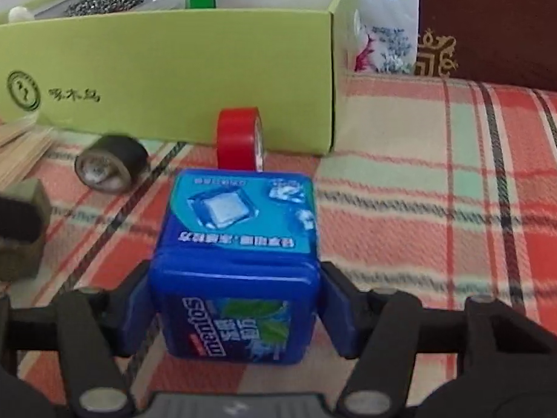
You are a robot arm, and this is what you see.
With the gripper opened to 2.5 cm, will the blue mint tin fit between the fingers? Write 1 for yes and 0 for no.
0

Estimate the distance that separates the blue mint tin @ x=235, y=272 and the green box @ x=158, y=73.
18.3 cm

